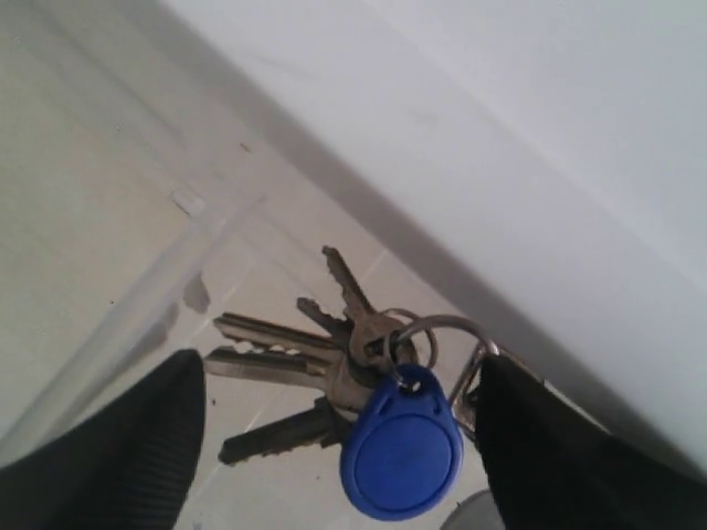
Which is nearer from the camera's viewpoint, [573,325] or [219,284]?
[573,325]

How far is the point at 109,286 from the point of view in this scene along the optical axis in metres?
0.28

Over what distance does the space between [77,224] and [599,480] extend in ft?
0.92

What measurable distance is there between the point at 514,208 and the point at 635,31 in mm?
35

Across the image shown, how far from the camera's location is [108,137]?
293 millimetres

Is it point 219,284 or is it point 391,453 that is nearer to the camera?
point 391,453

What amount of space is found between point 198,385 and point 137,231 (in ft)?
0.67

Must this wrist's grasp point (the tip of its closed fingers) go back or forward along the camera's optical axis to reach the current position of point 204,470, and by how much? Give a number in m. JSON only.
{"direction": "forward", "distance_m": 0.151}

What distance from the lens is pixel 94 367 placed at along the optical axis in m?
0.26

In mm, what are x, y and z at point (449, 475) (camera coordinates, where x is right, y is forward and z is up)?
(21, 120, -51)

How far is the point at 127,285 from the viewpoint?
283 millimetres

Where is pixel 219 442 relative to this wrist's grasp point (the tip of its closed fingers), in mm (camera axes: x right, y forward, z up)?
(-65, 152, -68)

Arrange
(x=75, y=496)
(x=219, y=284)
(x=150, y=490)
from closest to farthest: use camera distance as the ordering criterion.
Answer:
(x=75, y=496)
(x=150, y=490)
(x=219, y=284)

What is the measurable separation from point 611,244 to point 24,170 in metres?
0.30

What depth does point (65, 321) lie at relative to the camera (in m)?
0.28

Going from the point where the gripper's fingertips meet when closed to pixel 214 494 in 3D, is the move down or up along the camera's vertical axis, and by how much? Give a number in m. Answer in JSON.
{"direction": "down", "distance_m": 0.092}

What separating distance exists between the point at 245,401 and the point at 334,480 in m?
0.06

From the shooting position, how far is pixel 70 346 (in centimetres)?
27.3

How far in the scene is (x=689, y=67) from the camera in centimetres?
8.3

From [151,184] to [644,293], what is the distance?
266 millimetres

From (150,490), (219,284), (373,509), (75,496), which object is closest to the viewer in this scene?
(75,496)

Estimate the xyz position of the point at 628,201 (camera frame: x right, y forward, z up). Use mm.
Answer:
(39, 78, 6)

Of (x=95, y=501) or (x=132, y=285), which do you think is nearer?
(x=95, y=501)

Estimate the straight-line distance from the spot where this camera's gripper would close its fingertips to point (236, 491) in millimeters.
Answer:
186

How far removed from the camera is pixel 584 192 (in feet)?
0.26

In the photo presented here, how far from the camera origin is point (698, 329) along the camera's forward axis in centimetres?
7.6

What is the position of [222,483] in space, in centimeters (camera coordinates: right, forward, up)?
(-6.4, 27.2, -12.0)
